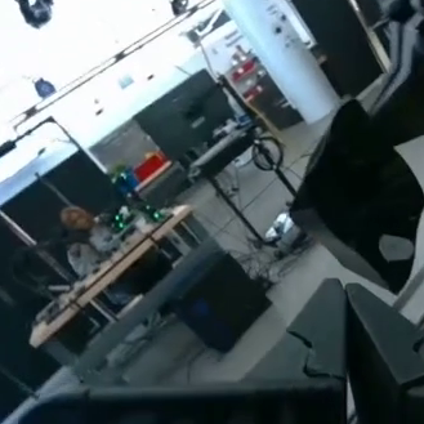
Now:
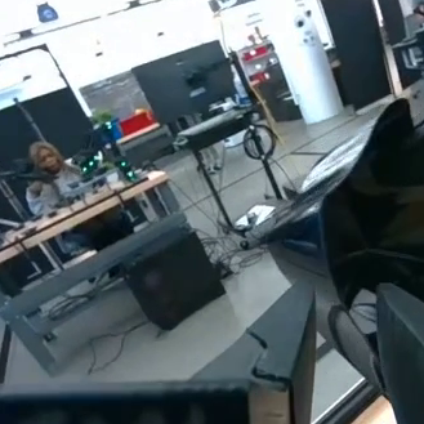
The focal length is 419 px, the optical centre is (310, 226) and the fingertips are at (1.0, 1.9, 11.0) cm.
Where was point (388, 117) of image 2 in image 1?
[342, 114]
